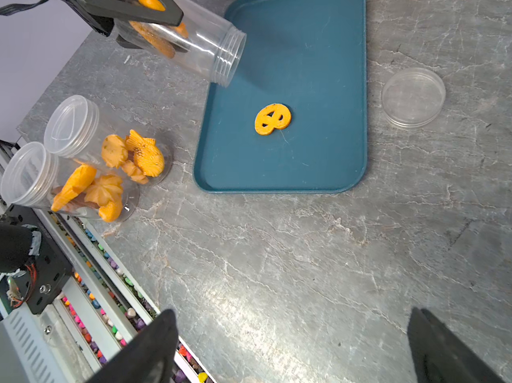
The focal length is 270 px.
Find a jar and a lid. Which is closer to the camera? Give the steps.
Jar: pixel (36, 174), depth ≈ 27.4 cm
Lid: pixel (413, 94), depth ≈ 30.5 cm
Comparison: 27.4 < 30.5
Closer to the camera: jar
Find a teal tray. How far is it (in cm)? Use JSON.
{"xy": [302, 68], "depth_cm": 36.2}
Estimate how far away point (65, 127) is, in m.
0.28
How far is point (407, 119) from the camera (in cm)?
29.6
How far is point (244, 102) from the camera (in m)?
0.37
